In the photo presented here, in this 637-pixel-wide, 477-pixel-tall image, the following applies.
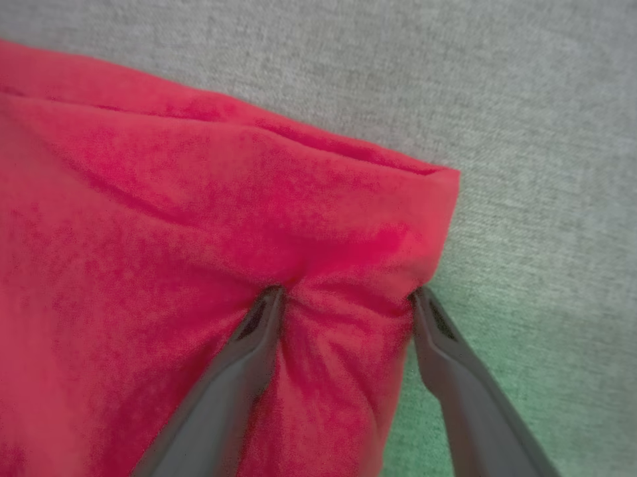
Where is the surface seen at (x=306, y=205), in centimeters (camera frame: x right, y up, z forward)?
(-0.3, 0.9, 9.0)

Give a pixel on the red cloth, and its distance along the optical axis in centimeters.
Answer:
(113, 232), 9.3 centimeters

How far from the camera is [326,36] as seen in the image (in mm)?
96

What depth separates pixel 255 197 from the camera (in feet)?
0.30

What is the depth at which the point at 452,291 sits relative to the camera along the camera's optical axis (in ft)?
0.31

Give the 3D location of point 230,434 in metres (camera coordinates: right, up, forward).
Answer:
(-0.017, -0.039, 0.066)

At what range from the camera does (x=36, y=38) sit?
0.10 metres

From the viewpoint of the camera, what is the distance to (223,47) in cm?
9.7

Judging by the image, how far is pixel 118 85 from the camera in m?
0.10

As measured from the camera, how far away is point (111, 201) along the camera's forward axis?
0.09 meters

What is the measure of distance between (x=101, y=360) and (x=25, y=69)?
0.288 feet

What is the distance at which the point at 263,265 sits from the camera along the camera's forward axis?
94mm

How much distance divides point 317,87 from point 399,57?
0.086ft

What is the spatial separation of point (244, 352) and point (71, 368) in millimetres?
56

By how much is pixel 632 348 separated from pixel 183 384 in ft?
0.44
